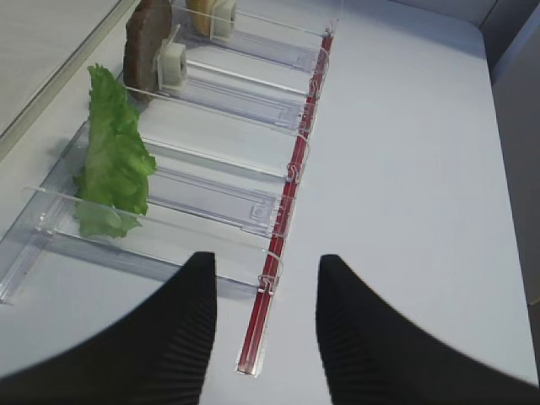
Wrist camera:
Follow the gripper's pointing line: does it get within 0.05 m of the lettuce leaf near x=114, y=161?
no
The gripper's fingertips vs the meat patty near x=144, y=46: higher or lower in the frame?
lower
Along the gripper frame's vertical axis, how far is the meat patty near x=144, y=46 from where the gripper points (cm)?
up by 5.3 cm
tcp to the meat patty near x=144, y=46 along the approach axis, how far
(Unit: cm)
24.2 cm
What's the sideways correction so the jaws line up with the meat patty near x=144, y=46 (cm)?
left by 9.9 cm
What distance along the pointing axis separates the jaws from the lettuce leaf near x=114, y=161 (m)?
0.148 m
